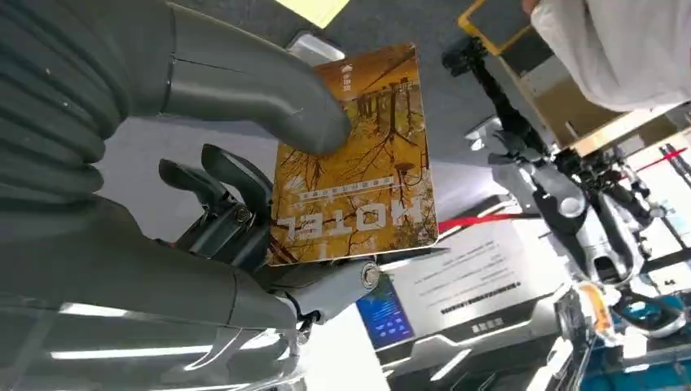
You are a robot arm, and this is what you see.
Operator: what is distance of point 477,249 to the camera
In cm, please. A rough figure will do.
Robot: around 720 cm
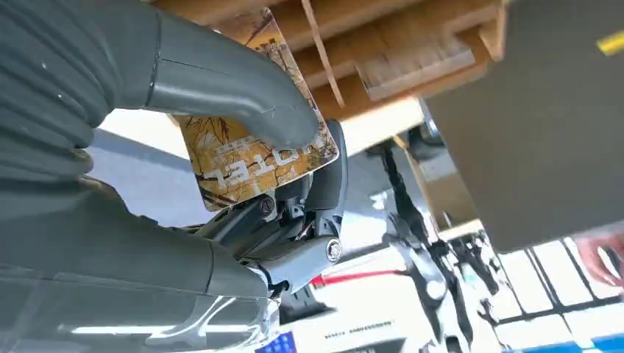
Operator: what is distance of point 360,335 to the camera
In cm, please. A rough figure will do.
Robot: around 724 cm
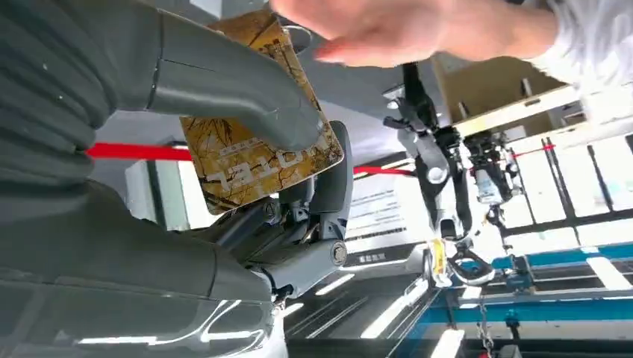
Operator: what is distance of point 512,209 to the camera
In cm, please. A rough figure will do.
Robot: around 660 cm
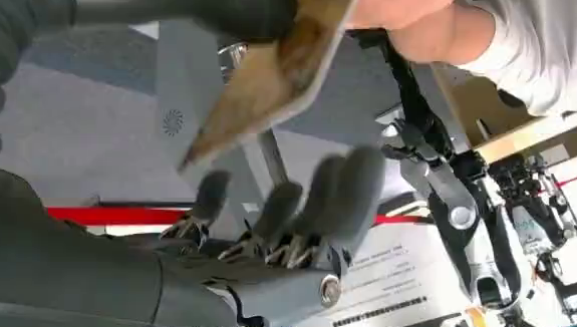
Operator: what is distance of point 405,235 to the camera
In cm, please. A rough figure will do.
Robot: around 727 cm
